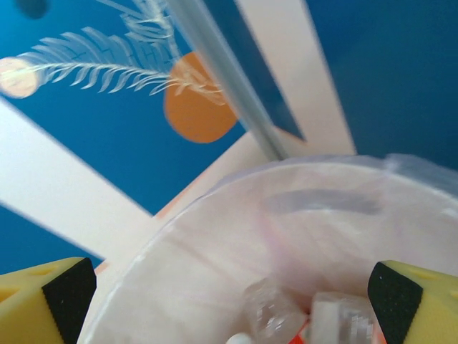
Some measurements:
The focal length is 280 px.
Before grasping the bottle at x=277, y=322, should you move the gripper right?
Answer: yes
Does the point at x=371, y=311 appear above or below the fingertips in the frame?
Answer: Below.
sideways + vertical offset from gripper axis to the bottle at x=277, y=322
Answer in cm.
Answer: Right by 4.5 centimeters / down by 17.6 centimeters.
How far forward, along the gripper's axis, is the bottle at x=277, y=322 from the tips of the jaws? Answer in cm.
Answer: Roughly 10.6 centimeters.
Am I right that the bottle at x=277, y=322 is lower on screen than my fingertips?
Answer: Yes.
